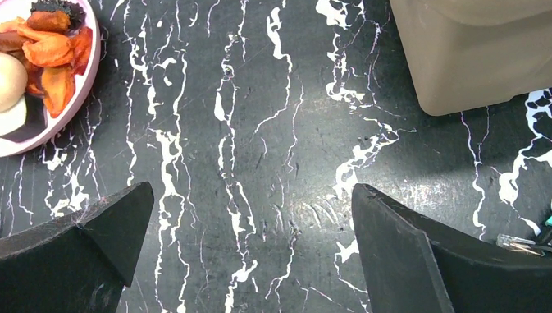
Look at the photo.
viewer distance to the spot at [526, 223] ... 23 centimeters.
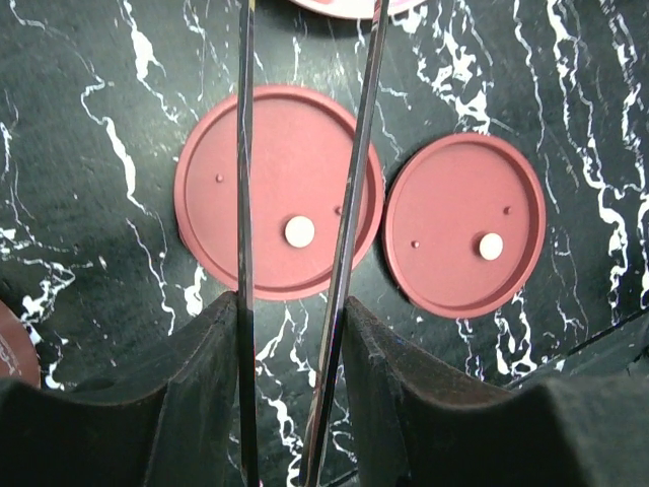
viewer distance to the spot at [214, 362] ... 10 centimeters.
